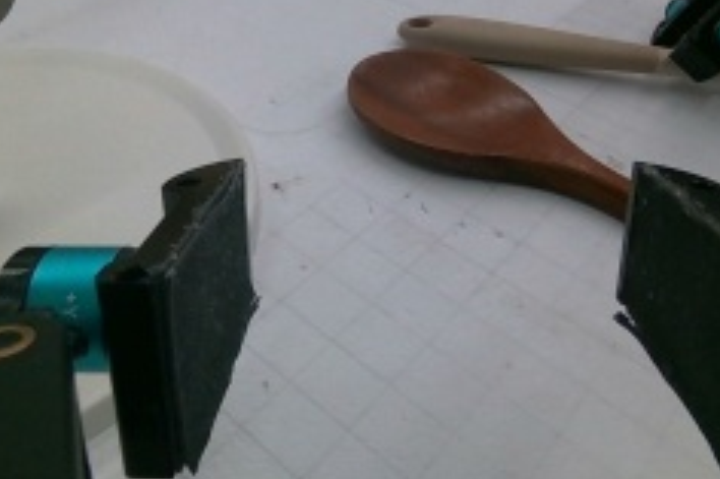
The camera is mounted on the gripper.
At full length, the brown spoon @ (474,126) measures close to 10 cm.
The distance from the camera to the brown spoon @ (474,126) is 28 cm.
